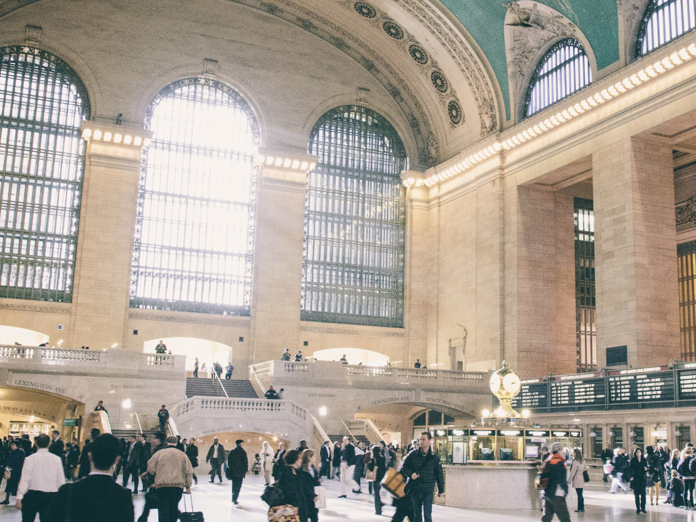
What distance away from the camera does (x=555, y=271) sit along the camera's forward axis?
31.3m

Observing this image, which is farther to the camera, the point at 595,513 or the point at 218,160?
the point at 218,160

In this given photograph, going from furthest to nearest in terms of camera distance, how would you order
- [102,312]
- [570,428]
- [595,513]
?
1. [102,312]
2. [570,428]
3. [595,513]

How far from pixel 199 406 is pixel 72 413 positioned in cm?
497

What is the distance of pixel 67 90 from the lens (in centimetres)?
3423

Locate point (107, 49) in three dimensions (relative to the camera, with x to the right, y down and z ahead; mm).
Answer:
(-8908, -7891, 34330)

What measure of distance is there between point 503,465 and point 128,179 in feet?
72.2

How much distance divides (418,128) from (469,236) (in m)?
6.54

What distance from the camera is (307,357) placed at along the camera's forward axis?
3535cm

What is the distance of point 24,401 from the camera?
3043 centimetres

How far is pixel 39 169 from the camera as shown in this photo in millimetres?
33582

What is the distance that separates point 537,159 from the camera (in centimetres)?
3026

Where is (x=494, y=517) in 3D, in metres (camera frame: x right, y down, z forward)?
(2.30, 4.03, 14.08)

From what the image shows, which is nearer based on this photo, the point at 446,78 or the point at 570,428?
the point at 570,428

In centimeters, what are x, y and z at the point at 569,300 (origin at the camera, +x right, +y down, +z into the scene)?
(784, 142, 3132)

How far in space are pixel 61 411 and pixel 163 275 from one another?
6.62 metres

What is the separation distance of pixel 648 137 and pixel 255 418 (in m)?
14.1

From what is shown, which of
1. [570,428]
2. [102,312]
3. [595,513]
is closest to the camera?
[595,513]

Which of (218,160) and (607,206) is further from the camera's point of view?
(218,160)

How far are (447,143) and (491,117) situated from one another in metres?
3.79

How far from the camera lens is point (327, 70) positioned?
37.0m

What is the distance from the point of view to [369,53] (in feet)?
121

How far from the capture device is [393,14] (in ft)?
109
